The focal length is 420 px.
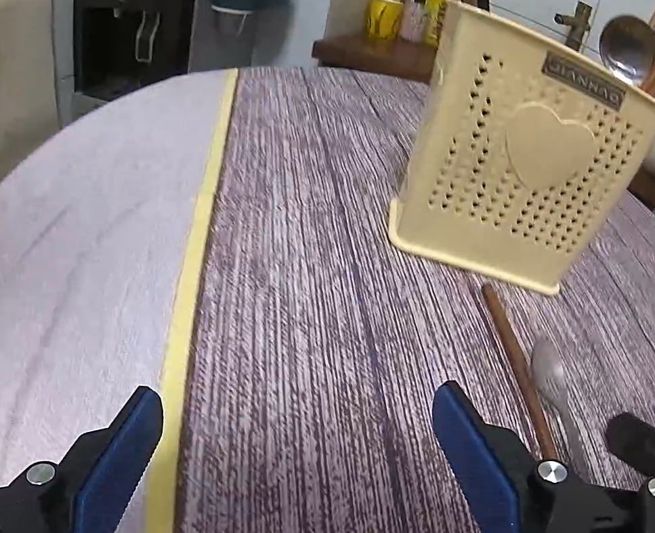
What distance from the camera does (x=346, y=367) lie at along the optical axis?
0.188 m

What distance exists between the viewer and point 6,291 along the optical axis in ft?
0.555

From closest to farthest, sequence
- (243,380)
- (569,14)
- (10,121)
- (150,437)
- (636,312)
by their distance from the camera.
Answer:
(150,437) → (243,380) → (636,312) → (10,121) → (569,14)

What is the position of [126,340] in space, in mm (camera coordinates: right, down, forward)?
(-91, 33, 170)

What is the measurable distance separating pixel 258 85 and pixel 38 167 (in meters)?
0.268

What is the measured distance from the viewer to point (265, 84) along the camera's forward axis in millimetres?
448

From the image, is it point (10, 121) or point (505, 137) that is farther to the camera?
point (10, 121)

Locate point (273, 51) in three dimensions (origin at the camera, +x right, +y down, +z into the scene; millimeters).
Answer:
(-115, -489, 852)

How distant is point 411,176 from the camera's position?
0.248 meters

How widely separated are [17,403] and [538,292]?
309 mm

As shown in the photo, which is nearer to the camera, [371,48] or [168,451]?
[168,451]

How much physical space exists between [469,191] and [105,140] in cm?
27.8

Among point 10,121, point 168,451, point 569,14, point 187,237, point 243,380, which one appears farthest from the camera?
point 569,14

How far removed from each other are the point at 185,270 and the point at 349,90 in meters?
0.375

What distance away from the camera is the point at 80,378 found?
0.491 ft

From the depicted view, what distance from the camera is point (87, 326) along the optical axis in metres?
0.169

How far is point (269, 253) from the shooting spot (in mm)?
234

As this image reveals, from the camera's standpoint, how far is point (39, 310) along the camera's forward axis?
0.550 ft

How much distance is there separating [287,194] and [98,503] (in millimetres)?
240

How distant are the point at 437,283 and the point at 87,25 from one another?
85.7 centimetres

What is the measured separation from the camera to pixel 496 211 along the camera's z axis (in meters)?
0.234

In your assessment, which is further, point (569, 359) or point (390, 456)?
point (569, 359)

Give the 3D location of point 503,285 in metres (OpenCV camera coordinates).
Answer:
(0.118, 0.012, 0.261)
